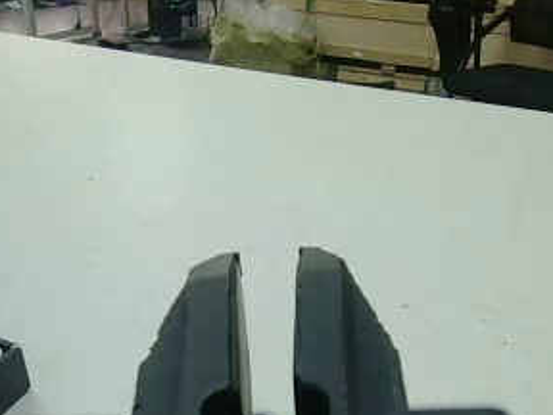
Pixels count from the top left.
In this image, the depth of the spot at [70, 100] is roughly 58.6 centimeters.
The z-distance from the camera to the spot at [388, 327] is 25.7 centimeters.
Comparing the spot at [498, 125] and the spot at [467, 12], the smaller distance from the camera belongs to the spot at [498, 125].
The z-distance from the camera to the spot at [258, 285] is 28.6 centimeters.
